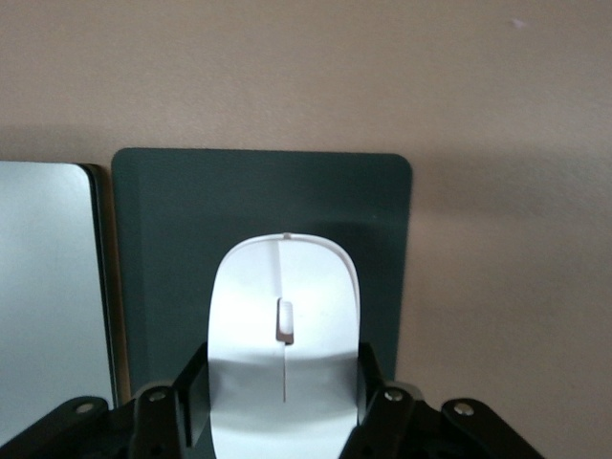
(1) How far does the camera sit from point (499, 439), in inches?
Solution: 4
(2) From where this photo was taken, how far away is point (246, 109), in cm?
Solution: 19
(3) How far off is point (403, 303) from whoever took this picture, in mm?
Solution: 203
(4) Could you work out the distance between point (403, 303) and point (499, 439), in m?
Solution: 0.11
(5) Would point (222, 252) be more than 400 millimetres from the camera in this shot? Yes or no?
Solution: no
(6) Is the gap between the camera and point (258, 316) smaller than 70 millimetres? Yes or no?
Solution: no
